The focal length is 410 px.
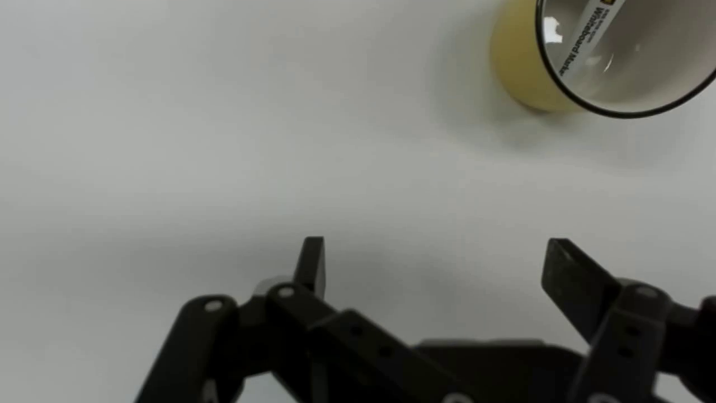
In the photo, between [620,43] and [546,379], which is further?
[620,43]

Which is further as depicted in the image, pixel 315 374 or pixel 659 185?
pixel 659 185

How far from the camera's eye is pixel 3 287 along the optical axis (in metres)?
0.31

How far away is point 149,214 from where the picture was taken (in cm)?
29.3

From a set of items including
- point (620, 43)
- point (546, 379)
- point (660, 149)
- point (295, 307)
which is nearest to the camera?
point (546, 379)

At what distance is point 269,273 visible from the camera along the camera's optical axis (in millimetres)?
298

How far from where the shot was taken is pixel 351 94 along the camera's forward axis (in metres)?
0.27

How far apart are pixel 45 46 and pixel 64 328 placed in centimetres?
20.4

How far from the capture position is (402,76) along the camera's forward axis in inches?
10.64

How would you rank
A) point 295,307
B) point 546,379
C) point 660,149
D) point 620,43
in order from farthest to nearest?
1. point 660,149
2. point 620,43
3. point 295,307
4. point 546,379

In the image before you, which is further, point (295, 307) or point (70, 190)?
point (70, 190)

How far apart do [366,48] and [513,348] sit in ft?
0.72

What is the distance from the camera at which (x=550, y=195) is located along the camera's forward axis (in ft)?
0.92

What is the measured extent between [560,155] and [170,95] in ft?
0.87

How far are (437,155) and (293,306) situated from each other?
19.4 centimetres

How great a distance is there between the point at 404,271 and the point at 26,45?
0.968ft

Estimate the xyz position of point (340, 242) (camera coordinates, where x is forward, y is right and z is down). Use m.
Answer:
(0.292, -0.013, 0.027)

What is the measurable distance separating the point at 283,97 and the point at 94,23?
130mm

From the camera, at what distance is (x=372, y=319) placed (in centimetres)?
29.9

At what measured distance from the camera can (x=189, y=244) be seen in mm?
296

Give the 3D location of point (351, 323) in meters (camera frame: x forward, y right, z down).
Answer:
(0.094, -0.002, 0.027)

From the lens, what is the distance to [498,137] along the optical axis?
276mm

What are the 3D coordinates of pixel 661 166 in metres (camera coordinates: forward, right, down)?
(0.276, 0.203, -0.025)
